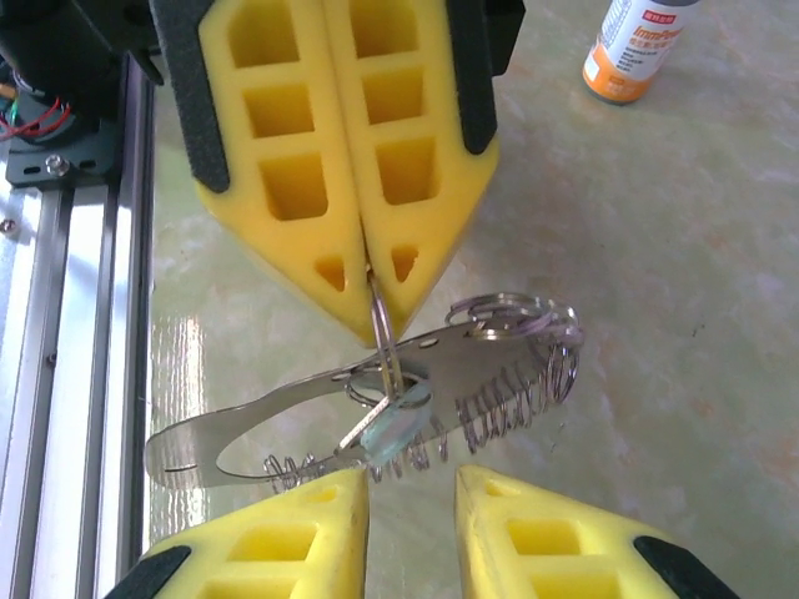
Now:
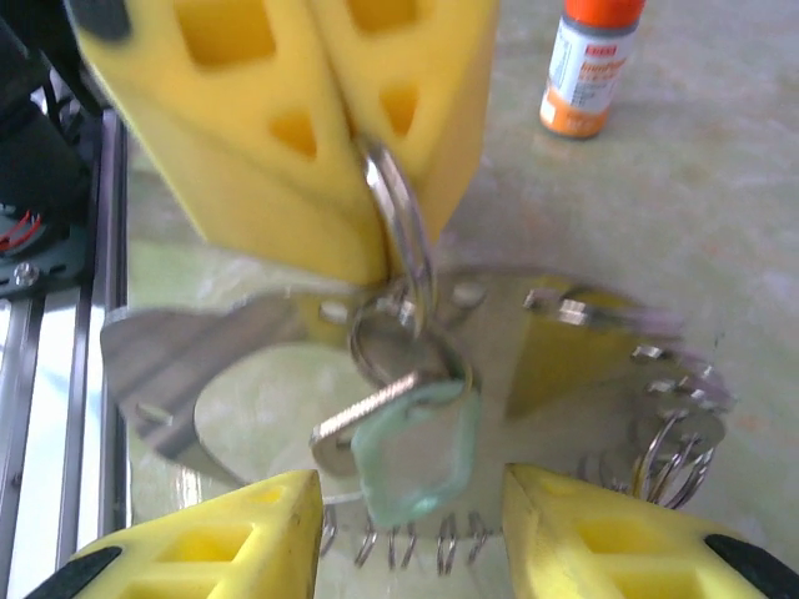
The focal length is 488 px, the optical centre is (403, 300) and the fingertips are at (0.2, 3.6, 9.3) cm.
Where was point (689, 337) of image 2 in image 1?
[671, 324]
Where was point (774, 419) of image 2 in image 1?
[725, 409]
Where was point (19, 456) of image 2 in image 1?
[52, 339]
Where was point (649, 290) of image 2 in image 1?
[647, 272]
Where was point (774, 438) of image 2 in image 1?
[720, 425]
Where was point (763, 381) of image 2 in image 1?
[726, 373]
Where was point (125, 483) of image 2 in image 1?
[145, 380]
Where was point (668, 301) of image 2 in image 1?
[661, 286]
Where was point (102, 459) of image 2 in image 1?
[126, 354]
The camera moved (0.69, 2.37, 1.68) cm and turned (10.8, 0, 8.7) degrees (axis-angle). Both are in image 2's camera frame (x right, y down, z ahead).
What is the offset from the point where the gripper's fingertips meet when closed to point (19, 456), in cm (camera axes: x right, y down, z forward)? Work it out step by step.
Same point in image 1: (52, 339)
Lens distortion: small
Without the rotation = (52, 339) rotated by (-10.8, 0, -8.7) degrees = (54, 490)
Parallax in x = 54 − 19 = 35 px
Pixels from centre = 54 − 403 = -349 px
Depth = (focal length × move right − pixels from centre × move ahead) / parallax = (488 × 0.69 − (-349) × 1.68) / 35 = (336.72 − (-586.32)) / 35 = 923.04 / 35 = 26.4 cm
Right of the camera ≈ -21.1 cm
Down from the camera ≈ 8.6 cm
From the fingertips = (right, down, depth) − fingertips = (-21.1, 8.6, 26.4) − (0.2, 3.6, 9.3) = (-21.3, 5.0, 17.1) cm
Between the fingers? no
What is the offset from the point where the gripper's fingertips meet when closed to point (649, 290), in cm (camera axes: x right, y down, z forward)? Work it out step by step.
Same point in image 1: (647, 272)
Lens distortion: small
Without the rotation = (647, 272) rotated by (-10.8, 0, -8.7) degrees = (647, 327)
Parallax in y = 327 − 290 = 37 px
Pixels from centre = 327 − 300 = 27 px
Depth = (focal length × move down − pixels from centre × move ahead) / parallax = (488 × 2.37 − 27 × 1.68) / 37 = (1156.56 − 45.36) / 37 = 1111.2 / 37 = 30.0 cm
Right of the camera ≈ 15.3 cm
Down from the camera ≈ -0.6 cm
From the fingertips = (right, down, depth) − fingertips = (15.3, -0.6, 30.0) − (0.2, 3.6, 9.3) = (15.1, -4.2, 20.7) cm
Between the fingers? no
